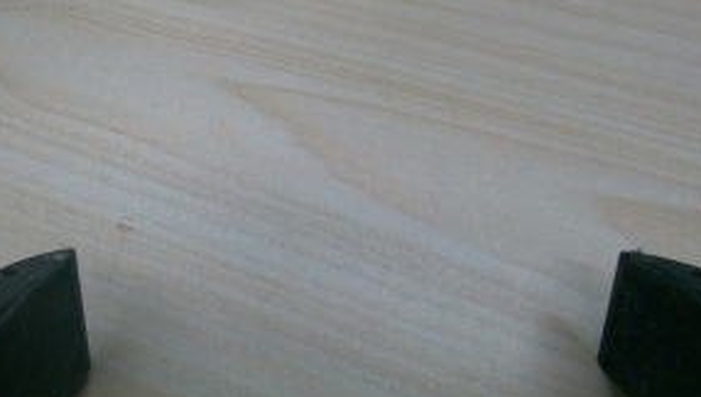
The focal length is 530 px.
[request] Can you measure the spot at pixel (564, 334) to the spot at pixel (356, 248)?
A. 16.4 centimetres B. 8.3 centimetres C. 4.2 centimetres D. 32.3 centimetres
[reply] C.
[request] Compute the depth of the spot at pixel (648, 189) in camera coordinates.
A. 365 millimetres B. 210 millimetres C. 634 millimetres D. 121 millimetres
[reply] D.
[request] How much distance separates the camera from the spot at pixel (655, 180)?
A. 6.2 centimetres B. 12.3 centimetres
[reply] B.
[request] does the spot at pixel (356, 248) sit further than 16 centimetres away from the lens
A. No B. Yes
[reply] A.
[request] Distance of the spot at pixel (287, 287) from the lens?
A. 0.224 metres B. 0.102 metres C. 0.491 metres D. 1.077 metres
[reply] B.
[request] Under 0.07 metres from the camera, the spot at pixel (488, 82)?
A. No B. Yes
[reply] A.
